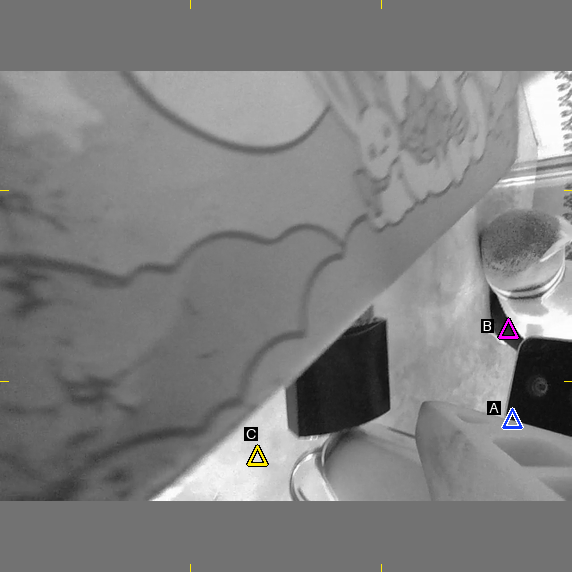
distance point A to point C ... 11.2 centimetres
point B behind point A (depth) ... 24.9 centimetres
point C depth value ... 14.5 centimetres
